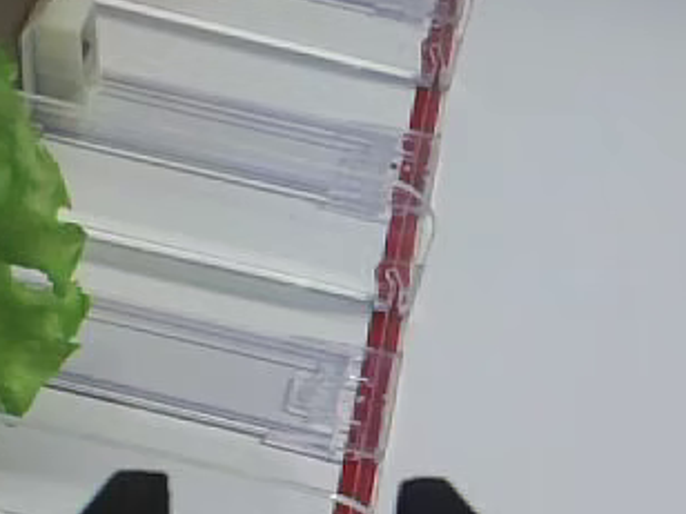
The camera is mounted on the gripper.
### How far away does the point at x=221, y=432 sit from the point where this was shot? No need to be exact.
Approx. 32 cm

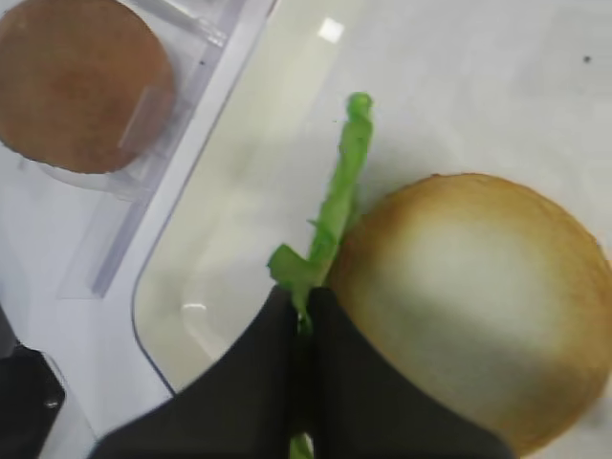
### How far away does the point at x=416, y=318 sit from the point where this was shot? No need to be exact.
Approx. 16 cm

